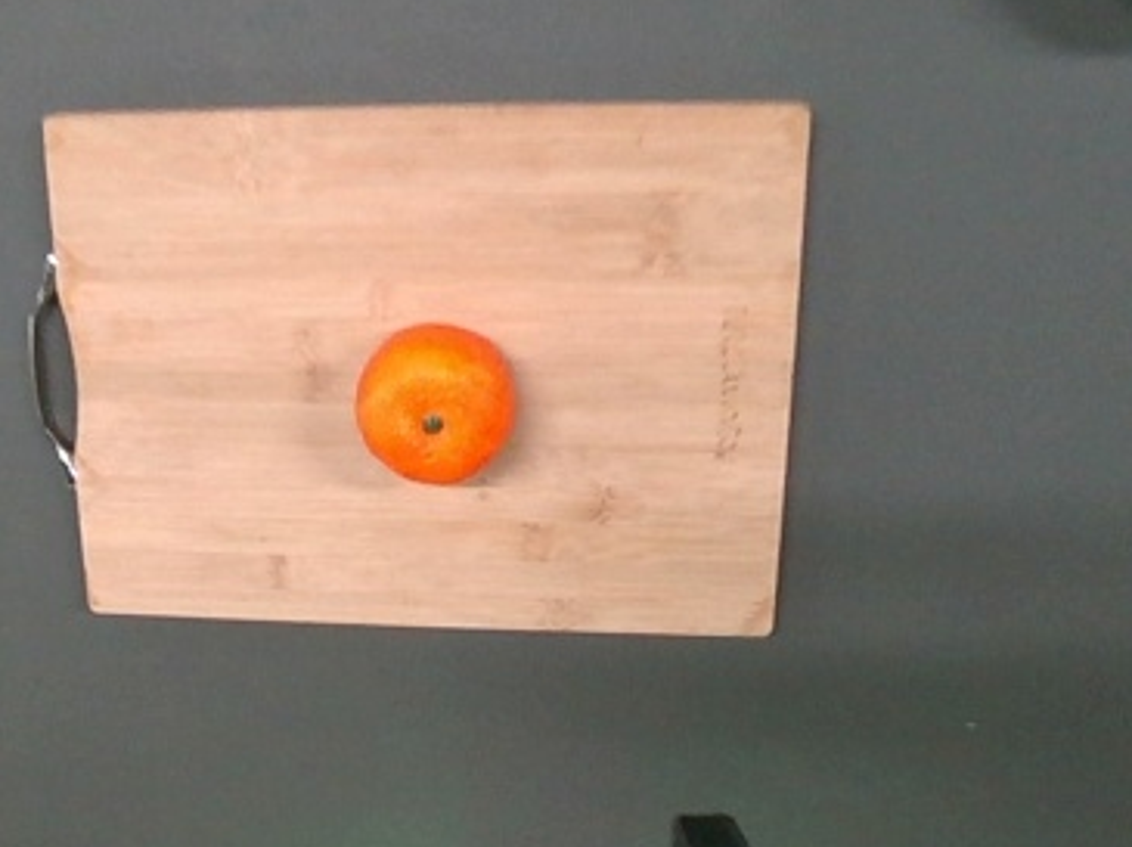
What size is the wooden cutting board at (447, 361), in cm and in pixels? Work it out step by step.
Actual span ≈ 32.4 cm
Endpoints: (73, 353), (792, 370)
Span in the image = sqrt((792 - 73)^2 + (370 - 353)^2) = 719 px
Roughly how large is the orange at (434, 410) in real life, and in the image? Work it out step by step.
Actual span ≈ 6.6 cm
Endpoints: (434, 324), (434, 482)
Span in the image = 482 - 324 = 158 px
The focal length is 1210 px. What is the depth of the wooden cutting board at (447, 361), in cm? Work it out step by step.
Depth = focal length * actual span / span in the image = 1210 * 32.4 / 719 = 54.5 cm
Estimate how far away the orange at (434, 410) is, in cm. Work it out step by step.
Depth = focal length * actual span / span in the image = 1210 * 6.6 / 158 = 50.5 cm
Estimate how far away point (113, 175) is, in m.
0.533
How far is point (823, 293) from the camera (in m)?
0.522
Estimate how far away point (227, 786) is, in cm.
62.0
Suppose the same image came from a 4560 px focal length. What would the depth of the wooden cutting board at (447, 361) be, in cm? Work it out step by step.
Depth = focal length * actual span / span in the image = 4560 * 32.4 / 719 = 205.5 cm
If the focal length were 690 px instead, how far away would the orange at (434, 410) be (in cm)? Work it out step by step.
Depth = focal length * actual span / span in the image = 690 * 6.6 / 158 = 28.8 cm
